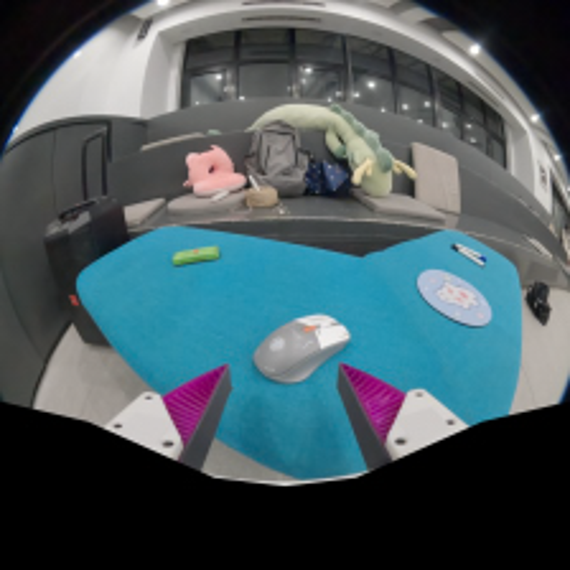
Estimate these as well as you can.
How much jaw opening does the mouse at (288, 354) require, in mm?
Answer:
The mouse at (288, 354): about 60 mm.
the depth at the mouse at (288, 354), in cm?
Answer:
Somewhere near 23.4 cm.
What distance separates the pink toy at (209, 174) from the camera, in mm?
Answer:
1071 mm, roughly.
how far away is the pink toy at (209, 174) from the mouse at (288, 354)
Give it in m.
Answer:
It comes to 1.159 m.
